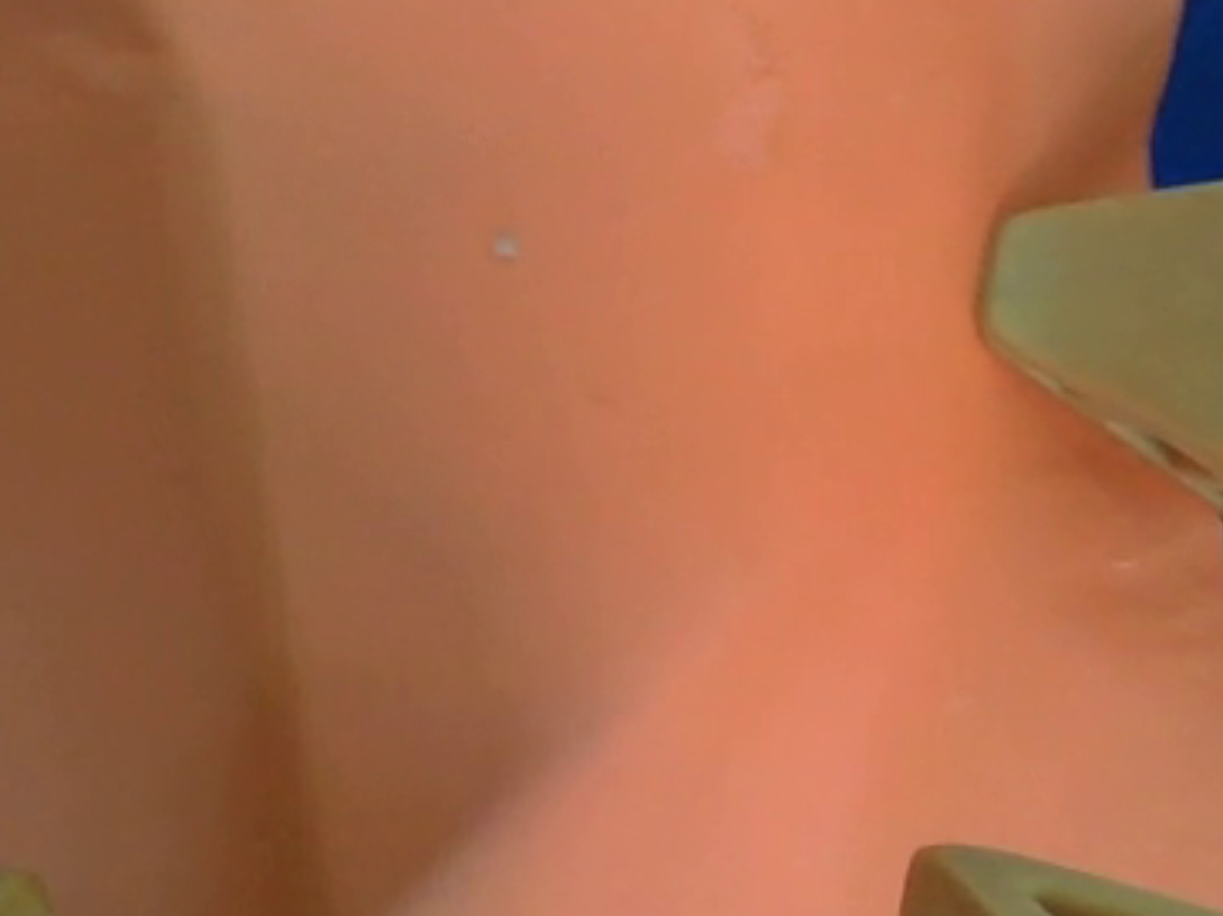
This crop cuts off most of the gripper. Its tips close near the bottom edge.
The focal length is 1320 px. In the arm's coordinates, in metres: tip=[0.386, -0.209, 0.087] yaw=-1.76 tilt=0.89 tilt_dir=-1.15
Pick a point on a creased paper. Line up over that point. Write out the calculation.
Creased paper: pixel (503, 311)
Spot straight below the gripper: (465, 911)
Gap right in the picture ≈ 0.001 m
Gap up in the picture ≈ 0.043 m
Picture right, in the arm's axes = (cos(yaw), sin(yaw)) = (cos(-1.76), sin(-1.76)) = (-0.188, -0.982)
Picture up, in the arm's axes = (-sin(yaw), cos(yaw)) = (0.982, -0.188)
Move = gap right × picture right + gap up × picture up = 0.001 × (-0.188, -0.982) + 0.043 × (0.982, -0.188) = (0.042, -0.009) m
New position = tip + move = (0.386, -0.209) + (0.042, -0.009) = (0.428, -0.218) m
Distance to move = √(0.042² + (-0.009)²) = 0.043 m
Lined up to begin with (within 0.02 m)? 0.043 ≥ 0.02, so no
